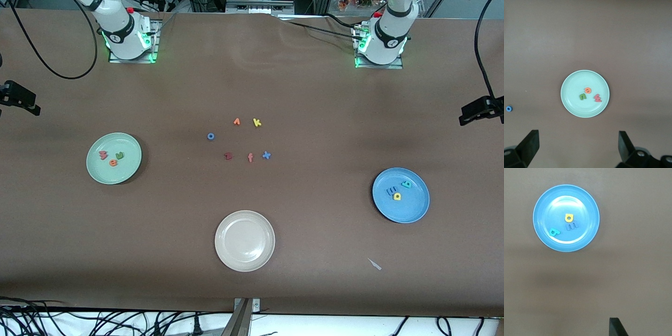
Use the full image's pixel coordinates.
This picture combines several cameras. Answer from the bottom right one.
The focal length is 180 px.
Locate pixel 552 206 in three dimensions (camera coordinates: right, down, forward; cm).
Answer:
(-10.7, -13.7, 54.5)

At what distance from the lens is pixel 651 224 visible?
59.5 centimetres

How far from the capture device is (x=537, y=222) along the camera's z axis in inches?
21.28

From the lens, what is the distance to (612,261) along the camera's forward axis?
60.8cm

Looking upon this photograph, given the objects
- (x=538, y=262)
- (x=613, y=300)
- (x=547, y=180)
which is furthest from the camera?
(x=613, y=300)

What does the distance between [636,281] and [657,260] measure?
0.319ft

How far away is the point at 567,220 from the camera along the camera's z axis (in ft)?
1.820

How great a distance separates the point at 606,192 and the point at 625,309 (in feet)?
1.298

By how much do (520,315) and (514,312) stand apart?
0.085ft

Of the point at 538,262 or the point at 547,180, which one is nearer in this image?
the point at 547,180

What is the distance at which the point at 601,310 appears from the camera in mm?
644

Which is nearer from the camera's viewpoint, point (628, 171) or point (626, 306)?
point (628, 171)

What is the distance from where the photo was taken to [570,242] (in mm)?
571

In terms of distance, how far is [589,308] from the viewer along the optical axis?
63.8 centimetres

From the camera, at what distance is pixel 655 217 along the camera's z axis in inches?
23.26

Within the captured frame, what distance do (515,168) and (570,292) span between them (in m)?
0.424

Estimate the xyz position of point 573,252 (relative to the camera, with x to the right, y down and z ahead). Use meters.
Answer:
(-0.046, 0.001, 0.589)

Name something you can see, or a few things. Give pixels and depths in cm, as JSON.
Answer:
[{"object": "blue plate", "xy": [557, 207], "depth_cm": 54.8}]
